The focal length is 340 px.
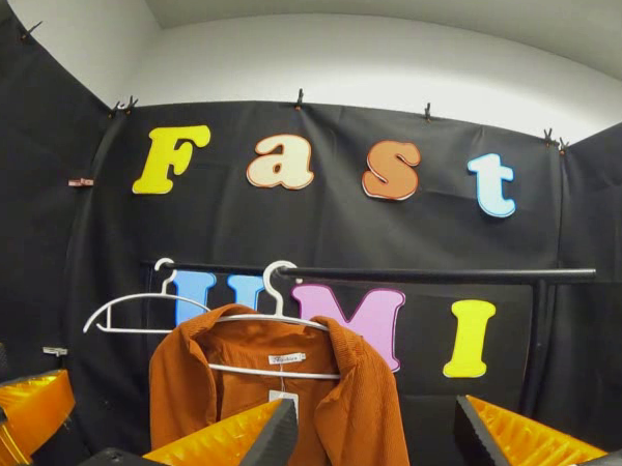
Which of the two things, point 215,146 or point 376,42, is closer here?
point 215,146

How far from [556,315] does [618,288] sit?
0.27 m

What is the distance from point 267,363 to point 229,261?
0.58 m

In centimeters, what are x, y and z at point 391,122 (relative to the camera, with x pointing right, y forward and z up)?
(28.5, 115.8, 47.6)

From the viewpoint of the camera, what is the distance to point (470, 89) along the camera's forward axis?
140.9cm

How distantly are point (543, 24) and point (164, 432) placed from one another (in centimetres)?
295.4

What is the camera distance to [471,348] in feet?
2.97

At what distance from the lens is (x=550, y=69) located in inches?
60.68

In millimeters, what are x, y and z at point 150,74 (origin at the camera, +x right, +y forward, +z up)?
(-851, 1351, 902)

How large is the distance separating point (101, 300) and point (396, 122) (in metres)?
1.29

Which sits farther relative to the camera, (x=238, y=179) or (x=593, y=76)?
(x=593, y=76)

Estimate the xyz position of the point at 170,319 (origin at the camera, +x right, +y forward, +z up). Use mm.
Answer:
(-469, 980, -304)

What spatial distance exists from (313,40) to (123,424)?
2.14m

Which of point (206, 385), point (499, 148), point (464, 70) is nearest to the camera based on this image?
point (206, 385)

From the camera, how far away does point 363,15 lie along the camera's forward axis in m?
1.70

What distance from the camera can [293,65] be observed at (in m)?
1.46

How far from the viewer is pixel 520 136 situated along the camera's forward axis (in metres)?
1.18

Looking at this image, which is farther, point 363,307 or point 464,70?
point 464,70

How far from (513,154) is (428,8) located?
1.40 metres

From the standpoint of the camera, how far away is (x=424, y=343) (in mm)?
914

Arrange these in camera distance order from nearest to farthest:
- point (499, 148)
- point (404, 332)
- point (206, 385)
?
point (206, 385) → point (404, 332) → point (499, 148)

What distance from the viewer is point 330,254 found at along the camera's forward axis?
1013mm

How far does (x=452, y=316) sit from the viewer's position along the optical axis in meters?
0.94
